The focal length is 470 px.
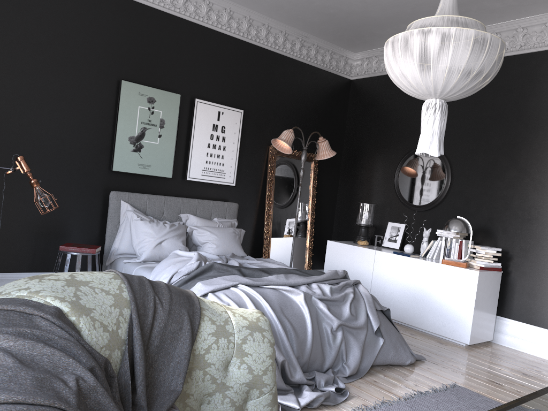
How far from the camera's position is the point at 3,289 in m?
1.31

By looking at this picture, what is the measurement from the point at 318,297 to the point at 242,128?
322 centimetres

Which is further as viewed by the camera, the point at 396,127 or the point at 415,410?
the point at 396,127

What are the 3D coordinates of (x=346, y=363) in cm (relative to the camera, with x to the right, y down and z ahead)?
(62, 127, 405)

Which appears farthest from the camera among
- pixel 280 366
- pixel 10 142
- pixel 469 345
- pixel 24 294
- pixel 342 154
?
pixel 342 154

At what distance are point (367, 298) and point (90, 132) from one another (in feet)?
11.6

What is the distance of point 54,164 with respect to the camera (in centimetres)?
517

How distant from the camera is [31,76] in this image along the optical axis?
16.2 feet

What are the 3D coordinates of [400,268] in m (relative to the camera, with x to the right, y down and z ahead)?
(1.63, 0.69, 6.14)

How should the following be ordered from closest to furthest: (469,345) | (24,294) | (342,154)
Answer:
(24,294), (469,345), (342,154)

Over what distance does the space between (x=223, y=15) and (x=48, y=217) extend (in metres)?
3.36

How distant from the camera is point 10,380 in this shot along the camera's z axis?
92 centimetres

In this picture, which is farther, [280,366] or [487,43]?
[280,366]

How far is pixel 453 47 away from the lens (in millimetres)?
2865

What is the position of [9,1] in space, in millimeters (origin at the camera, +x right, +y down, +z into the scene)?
(-2643, -2138, 4749)

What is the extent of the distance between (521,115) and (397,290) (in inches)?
103

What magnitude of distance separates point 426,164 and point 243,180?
2.59 metres

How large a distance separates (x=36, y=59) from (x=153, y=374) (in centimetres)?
453

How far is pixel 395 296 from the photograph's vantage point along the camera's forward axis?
20.3ft

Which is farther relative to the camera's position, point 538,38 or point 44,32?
point 538,38

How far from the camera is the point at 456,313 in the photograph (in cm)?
551

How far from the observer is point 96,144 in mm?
5424

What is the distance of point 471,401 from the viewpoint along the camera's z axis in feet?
12.5
